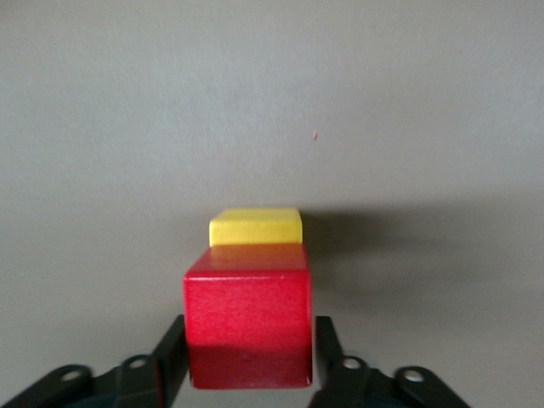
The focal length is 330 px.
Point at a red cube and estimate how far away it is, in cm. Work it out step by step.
Pixel: (246, 292)
Endpoints: (185, 317), (310, 315)
Span in pixels = √((310 − 185)² + (317 − 315)²) = 125 px
Real span ≈ 4.9 cm
Depth = focal length × real span / span in pixels = 330 × 4.9 / 125 = 12.9 cm
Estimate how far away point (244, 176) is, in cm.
21.2
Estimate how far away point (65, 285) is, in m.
0.226
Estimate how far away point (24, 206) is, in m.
0.219
